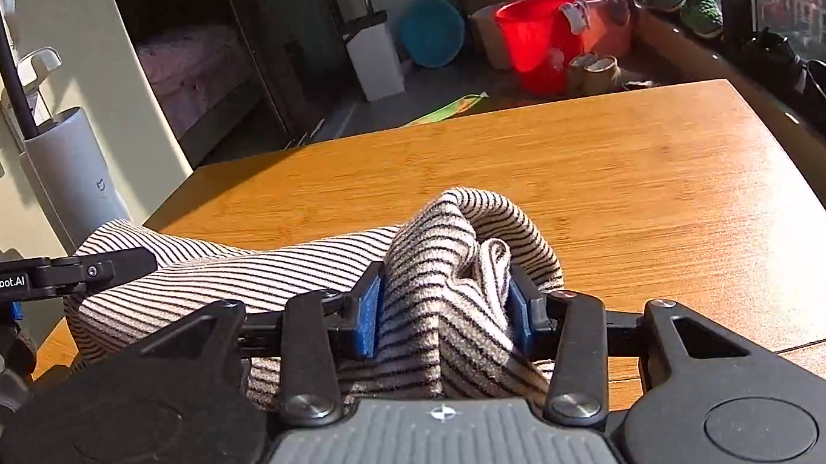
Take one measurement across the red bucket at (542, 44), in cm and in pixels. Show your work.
Real size ≈ 27.7 cm
Edge pixels: (508, 50), (582, 41)
Apparent size = √((582 - 508)² + (50 - 41)²) = 75 px
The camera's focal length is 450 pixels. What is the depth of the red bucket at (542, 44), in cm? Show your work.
Distance from the camera = focal length × real size / apparent size = 450 × 27.7 / 75 = 166.2 cm
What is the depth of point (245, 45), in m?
1.668
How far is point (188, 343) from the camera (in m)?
0.073
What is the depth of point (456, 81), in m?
2.063
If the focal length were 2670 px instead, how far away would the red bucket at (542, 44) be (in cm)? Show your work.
Distance from the camera = focal length × real size / apparent size = 2670 × 27.7 / 75 = 986.1 cm
